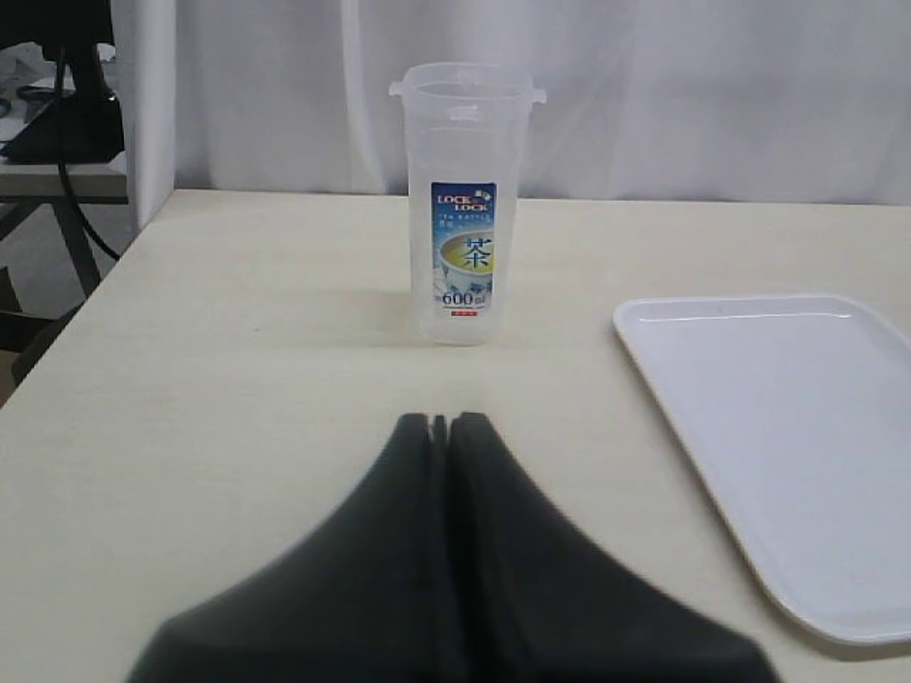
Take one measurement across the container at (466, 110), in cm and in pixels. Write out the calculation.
Real span ~ 17.9 cm
Edge pixels: (467, 64), (467, 343)
Span in pixels = 343 - 64 = 279 px
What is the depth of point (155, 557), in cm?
32.2
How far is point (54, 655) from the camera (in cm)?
28.1
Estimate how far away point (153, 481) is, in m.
0.36
